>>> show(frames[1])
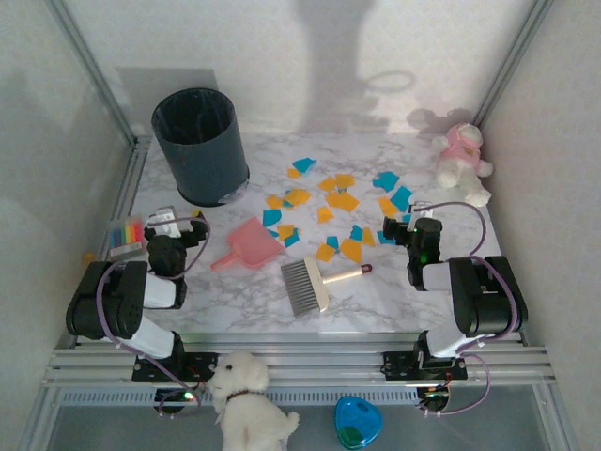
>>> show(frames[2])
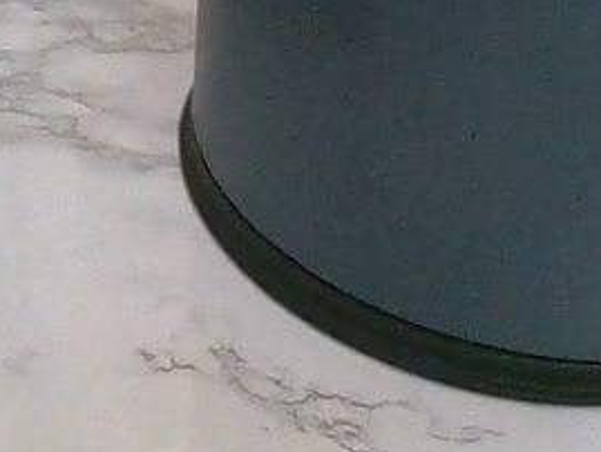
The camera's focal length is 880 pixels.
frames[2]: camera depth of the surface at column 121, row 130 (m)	0.317
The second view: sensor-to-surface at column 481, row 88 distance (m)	0.190
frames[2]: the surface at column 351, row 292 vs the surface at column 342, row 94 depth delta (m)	0.035
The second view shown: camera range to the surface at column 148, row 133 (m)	0.317
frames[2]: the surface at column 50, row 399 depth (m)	0.229
